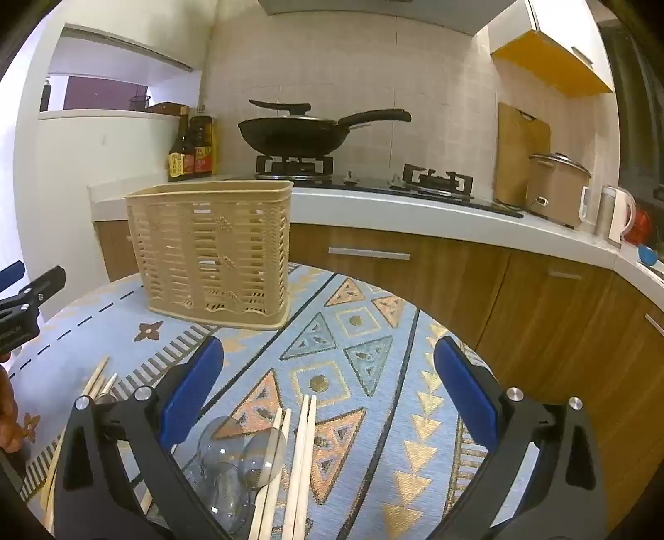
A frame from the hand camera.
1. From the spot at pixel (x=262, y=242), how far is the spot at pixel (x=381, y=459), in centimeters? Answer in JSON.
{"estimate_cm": 20.2}
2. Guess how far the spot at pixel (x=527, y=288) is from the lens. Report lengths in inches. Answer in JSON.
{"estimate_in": 17.9}
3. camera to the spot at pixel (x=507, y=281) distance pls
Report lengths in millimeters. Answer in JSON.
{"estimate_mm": 452}
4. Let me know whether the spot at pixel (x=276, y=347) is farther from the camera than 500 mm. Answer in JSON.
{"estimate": false}
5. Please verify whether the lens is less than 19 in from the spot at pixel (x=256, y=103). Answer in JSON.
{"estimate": false}
